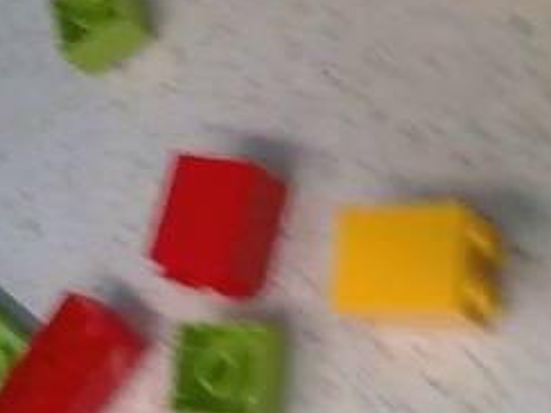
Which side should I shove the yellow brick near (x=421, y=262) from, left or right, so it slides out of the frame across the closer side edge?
left
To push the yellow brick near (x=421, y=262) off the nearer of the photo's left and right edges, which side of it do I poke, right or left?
left
